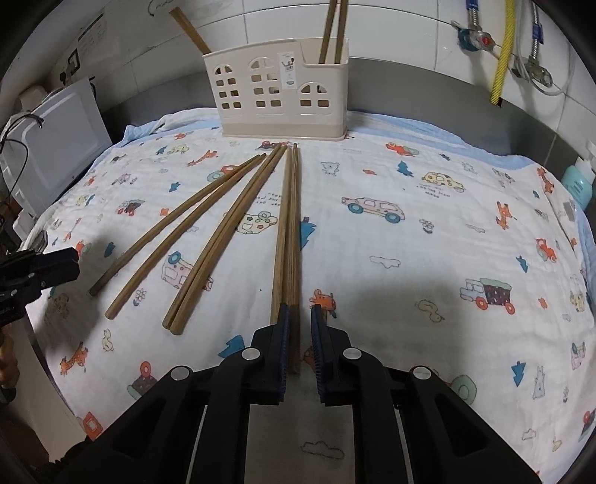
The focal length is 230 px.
Question: What's the distance to the spot at (400, 331) from the camera position in inches? Answer in a sentence.
Answer: That's 4.8 in.

Question: Tell me how far into the scene the spot at (297, 127) sits, measured from the camera. In inches, please. Tell me briefly.
Answer: 10.8 in, roughly.

Question: Where along the depth axis is the spot at (206, 213), counting from the camera in inches? Tell me briefly.
Answer: 7.9 in, roughly.

Question: What is the direct line distance between the spot at (206, 213) and the spot at (444, 194) in inches? Tell me briefly.
Answer: Estimated: 9.4 in.

Question: Based on this photo, what's the distance between the spot at (300, 322) and the spot at (400, 331) in inches? Tell me briefly.
Answer: Best guess: 2.4 in.

Question: How far does the camera sit from the spot at (309, 274) in inches? Answer in a sentence.
Answer: The camera is 6.0 in from the spot at (309, 274).

